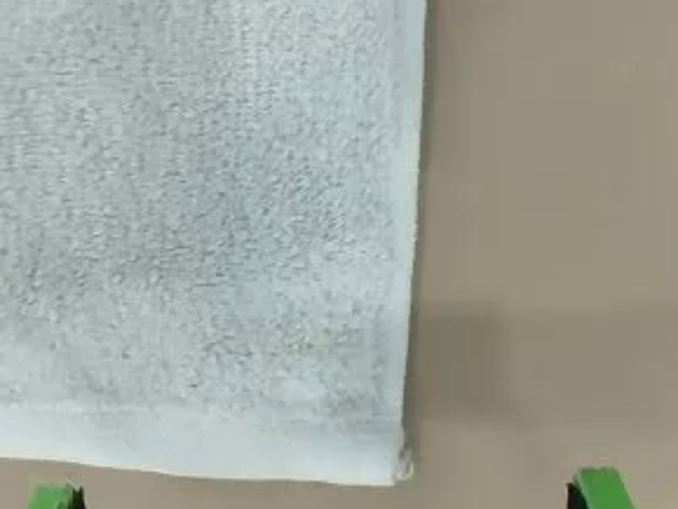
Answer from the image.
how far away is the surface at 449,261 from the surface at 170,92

It's about 0.07 meters.

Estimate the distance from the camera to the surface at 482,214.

Somewhere near 0.19 meters.

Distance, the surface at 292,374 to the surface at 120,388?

About 0.04 meters.

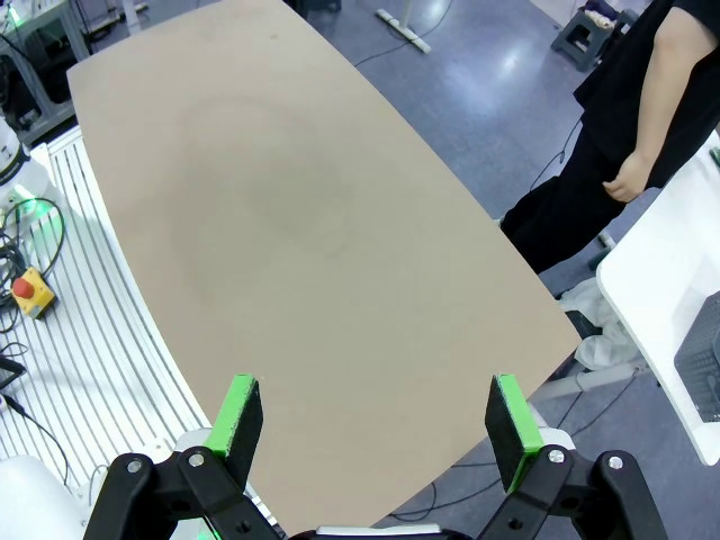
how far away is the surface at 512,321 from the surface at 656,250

It's about 0.48 meters.

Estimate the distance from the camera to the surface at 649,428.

Somewhere near 1.55 meters.

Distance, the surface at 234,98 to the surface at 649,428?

About 2.15 meters.

